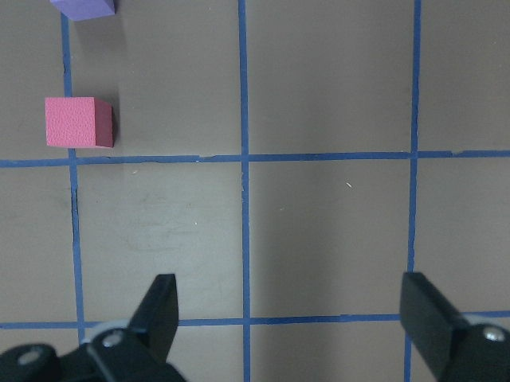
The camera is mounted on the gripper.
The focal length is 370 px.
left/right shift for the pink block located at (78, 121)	Left 242 mm
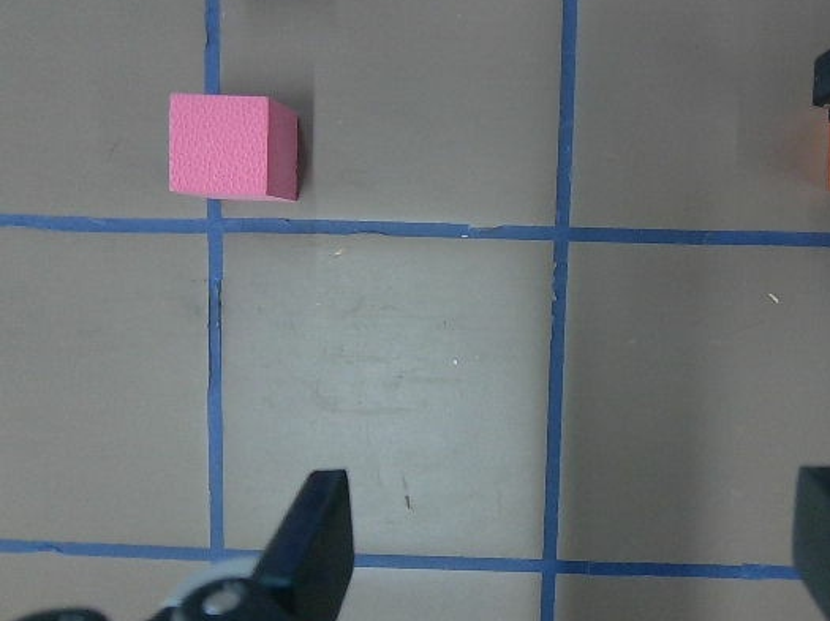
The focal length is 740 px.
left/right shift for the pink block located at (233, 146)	Left 191 mm
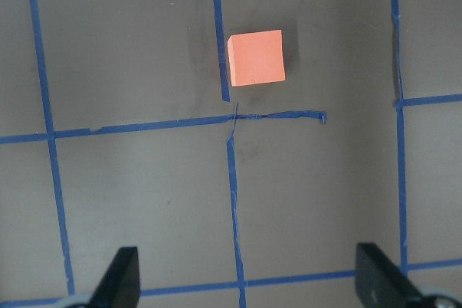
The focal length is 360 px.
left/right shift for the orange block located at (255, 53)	Right 30 mm
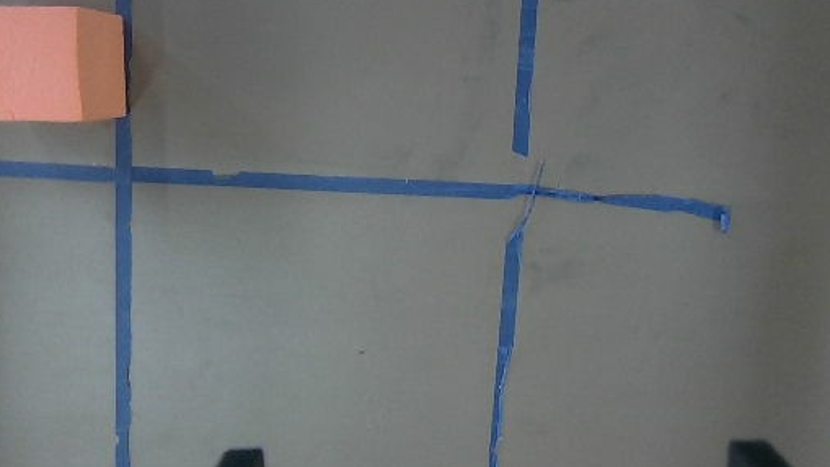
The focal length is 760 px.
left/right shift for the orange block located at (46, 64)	Left 221 mm
